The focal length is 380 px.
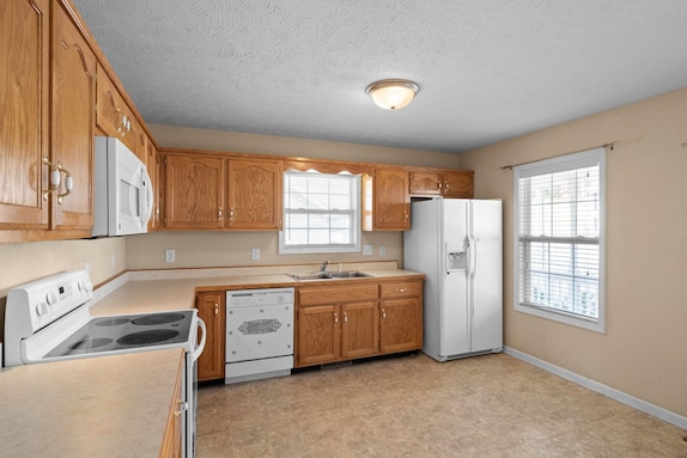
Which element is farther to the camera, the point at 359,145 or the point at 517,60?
the point at 359,145

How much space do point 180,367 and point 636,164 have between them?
3.45m

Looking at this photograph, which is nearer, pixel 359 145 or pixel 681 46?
pixel 681 46

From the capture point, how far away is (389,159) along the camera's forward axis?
15.5 feet

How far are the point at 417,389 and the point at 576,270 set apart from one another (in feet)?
6.03

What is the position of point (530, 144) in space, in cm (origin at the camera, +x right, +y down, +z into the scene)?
(196, -89, 393)

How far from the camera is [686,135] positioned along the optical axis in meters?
2.63

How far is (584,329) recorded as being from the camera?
11.1 feet

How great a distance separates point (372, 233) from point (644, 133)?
109 inches

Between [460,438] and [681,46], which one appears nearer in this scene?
[681,46]

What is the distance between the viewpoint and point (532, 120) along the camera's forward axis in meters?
3.49

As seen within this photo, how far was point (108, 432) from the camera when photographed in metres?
1.01

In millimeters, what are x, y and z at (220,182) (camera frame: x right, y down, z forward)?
(-1178, -451, 3742)

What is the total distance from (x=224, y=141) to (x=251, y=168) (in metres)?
0.51

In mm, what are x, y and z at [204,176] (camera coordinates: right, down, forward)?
(-1320, -501, 3695)

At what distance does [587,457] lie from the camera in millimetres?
2310

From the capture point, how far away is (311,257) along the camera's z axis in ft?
14.3

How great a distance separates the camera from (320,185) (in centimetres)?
444

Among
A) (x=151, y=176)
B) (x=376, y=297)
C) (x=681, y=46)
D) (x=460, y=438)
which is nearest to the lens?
(x=681, y=46)

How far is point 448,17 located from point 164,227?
9.68 ft

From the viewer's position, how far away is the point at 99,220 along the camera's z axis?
1.57 meters

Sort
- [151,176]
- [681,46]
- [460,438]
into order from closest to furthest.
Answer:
[681,46] → [460,438] → [151,176]

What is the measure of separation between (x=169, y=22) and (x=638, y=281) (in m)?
3.65
